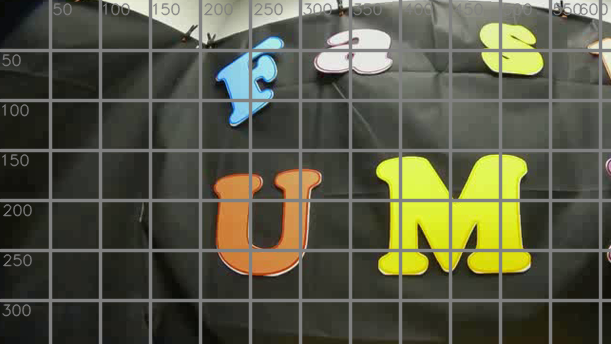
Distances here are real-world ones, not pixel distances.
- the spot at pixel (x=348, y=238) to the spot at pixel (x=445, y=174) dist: 0.28 metres
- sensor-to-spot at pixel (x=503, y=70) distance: 0.66 metres
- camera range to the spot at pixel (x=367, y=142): 0.72 metres
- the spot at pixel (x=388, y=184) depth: 0.67 metres
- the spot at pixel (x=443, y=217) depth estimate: 0.60 metres
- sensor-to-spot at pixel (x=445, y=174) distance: 0.63 metres
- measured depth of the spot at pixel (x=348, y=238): 0.65 metres
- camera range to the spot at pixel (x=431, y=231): 0.60 metres
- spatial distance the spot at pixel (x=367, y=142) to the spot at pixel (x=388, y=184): 0.13 metres
